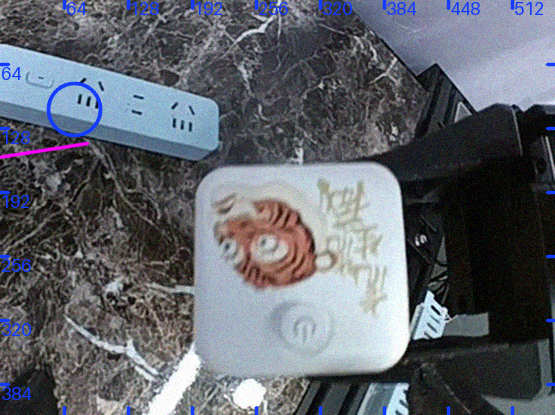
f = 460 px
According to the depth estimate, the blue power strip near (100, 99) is thirty centimetres from the camera.
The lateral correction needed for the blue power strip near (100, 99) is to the left.
